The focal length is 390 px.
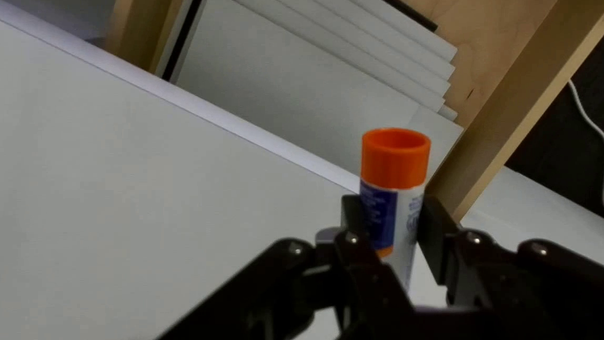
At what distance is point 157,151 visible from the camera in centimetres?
28.7

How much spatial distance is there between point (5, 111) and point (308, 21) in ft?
0.84

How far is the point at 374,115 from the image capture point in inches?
15.76

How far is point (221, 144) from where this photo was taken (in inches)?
11.13

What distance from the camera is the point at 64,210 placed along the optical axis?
310 millimetres

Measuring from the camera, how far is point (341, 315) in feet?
0.37

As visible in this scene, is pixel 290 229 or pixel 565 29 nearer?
pixel 290 229

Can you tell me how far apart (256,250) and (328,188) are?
8.0cm

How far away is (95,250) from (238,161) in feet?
0.48

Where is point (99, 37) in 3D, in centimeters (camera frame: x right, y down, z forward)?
(-20.0, -13.1, 39.5)

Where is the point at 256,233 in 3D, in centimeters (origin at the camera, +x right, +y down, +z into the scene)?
(-3.6, 5.1, 30.9)

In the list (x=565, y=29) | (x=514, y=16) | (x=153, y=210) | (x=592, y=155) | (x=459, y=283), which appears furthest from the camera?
(x=592, y=155)

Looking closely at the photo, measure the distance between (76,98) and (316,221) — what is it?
0.19 metres

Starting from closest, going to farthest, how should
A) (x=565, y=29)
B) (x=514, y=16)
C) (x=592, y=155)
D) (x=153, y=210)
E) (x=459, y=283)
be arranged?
(x=459, y=283), (x=153, y=210), (x=565, y=29), (x=514, y=16), (x=592, y=155)

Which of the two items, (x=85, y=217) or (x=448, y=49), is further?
(x=448, y=49)

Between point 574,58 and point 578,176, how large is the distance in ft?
3.69

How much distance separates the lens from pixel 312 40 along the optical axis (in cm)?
38.1

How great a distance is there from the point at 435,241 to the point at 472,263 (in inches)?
1.34

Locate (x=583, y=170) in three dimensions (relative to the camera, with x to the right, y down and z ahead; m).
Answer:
(0.908, 0.003, 1.208)

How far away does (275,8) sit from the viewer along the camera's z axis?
37.2cm

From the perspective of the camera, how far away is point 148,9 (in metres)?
0.35

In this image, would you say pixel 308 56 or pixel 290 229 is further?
pixel 308 56

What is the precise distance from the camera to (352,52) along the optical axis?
0.38 metres
